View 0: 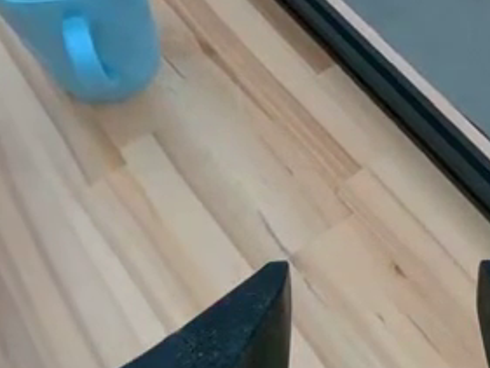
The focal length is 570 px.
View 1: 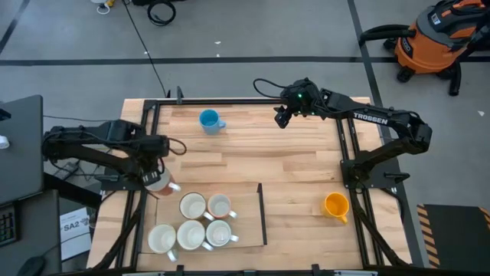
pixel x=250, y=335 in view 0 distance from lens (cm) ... 7
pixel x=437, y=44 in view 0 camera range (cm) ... 151
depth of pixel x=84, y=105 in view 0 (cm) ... 40
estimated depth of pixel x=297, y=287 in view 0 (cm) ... 32
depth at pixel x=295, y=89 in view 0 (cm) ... 39
